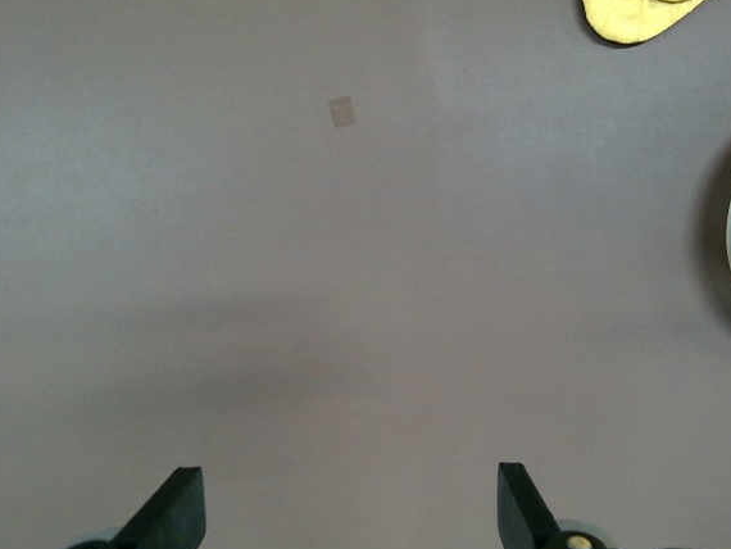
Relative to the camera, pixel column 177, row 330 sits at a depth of 58.1 cm.
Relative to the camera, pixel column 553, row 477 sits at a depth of 58.3 cm.
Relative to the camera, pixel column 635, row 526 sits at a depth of 58.7 cm.
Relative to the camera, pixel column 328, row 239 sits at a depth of 55.4 cm.
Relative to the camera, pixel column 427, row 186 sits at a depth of 54.1 cm.
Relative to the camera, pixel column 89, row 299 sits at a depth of 58.1 cm.
